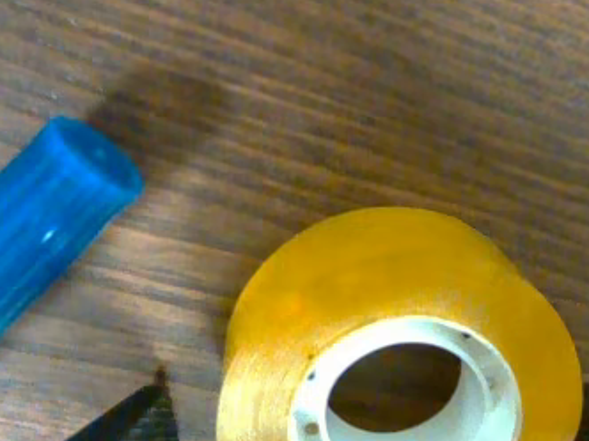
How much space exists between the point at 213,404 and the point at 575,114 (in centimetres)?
7.9

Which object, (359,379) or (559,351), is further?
(359,379)

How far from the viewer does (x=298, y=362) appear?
0.076 metres

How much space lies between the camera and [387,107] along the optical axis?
0.087 meters

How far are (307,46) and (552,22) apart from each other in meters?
0.038

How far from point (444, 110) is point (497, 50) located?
12 mm

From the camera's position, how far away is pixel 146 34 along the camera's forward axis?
0.082 m

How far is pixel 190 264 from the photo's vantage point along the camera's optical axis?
94 mm

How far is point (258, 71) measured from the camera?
0.277 feet

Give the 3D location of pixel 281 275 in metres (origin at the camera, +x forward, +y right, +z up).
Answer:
(0.086, -0.002, -0.008)

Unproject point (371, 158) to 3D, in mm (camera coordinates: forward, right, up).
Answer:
(89, 12, 10)

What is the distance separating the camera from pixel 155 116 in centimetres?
8.6

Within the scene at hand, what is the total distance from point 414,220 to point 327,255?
0.015 m

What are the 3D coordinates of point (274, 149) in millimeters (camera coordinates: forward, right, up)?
(88, -3, 11)

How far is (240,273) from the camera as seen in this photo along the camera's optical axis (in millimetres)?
95

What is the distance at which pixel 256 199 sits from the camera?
9.1 centimetres

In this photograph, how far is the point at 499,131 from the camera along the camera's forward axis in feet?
0.289

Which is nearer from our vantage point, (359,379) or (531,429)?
(531,429)

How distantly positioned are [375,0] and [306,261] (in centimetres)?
3.9

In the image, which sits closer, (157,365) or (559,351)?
(559,351)

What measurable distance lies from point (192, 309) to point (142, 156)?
0.085ft
